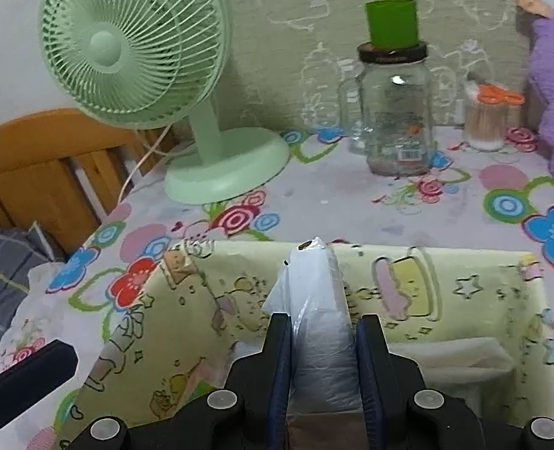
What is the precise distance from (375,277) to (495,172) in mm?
278

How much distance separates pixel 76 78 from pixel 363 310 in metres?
0.360

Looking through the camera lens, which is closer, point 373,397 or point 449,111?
point 373,397

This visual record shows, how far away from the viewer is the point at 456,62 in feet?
1.396

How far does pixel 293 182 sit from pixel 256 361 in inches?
13.96

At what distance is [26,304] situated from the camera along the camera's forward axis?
0.533 metres

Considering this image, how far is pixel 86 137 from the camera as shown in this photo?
2.128 ft

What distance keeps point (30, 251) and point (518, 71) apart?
1047mm

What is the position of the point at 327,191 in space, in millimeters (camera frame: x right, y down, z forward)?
(54, -36, 408)

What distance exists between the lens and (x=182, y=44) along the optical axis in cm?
30.7

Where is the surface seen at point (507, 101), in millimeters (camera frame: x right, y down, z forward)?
(239, -133, 334)

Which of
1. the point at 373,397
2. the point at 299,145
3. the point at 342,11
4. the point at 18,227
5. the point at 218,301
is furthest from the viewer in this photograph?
the point at 18,227

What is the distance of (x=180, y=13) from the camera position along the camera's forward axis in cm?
28.7

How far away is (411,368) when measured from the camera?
0.090 metres

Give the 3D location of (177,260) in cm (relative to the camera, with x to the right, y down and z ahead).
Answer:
(-5.6, 2.0, 21.1)

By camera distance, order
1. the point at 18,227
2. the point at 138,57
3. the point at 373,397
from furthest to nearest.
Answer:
1. the point at 18,227
2. the point at 138,57
3. the point at 373,397

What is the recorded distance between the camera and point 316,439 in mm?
96

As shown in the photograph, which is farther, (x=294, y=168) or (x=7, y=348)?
(x=294, y=168)

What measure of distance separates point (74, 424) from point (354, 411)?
0.407 ft

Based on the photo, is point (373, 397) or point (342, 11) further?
point (342, 11)

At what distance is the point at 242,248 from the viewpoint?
7.95 inches

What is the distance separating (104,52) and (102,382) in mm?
282

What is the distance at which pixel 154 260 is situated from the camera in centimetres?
38.2
